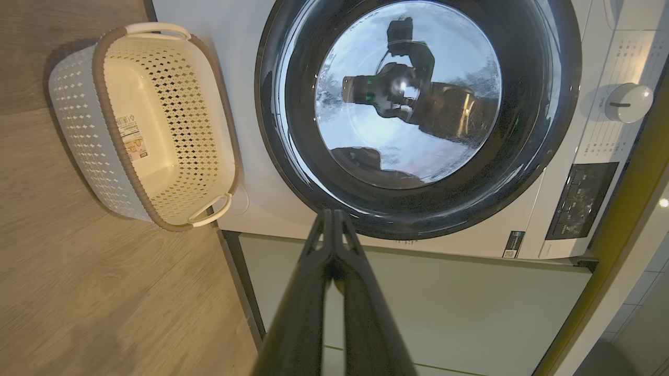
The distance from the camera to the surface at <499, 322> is 55cm.
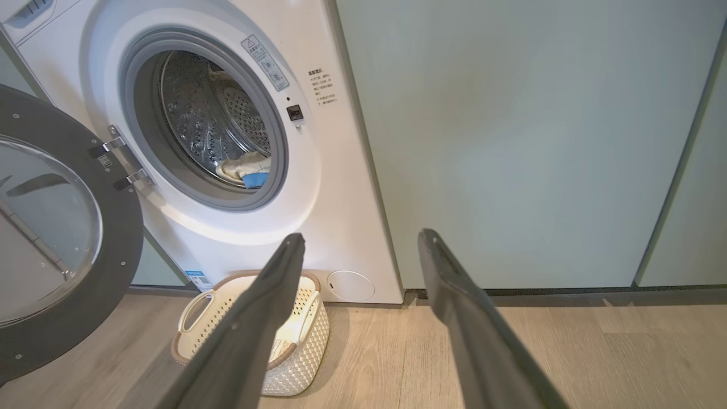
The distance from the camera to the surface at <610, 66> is 30cm.
